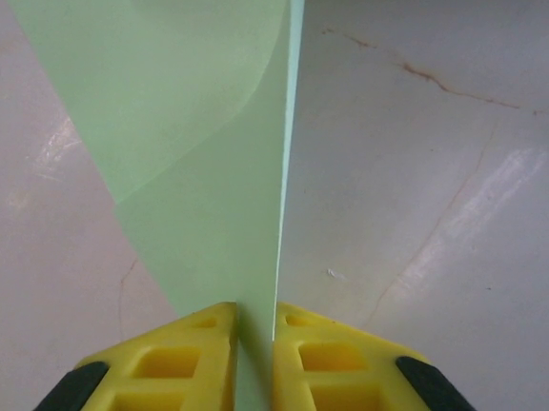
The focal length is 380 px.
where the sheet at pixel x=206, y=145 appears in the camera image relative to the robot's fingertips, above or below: above
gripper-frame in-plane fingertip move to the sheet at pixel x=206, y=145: left by 1.3 cm / up by 3.5 cm
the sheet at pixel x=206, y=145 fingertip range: 4.9 cm
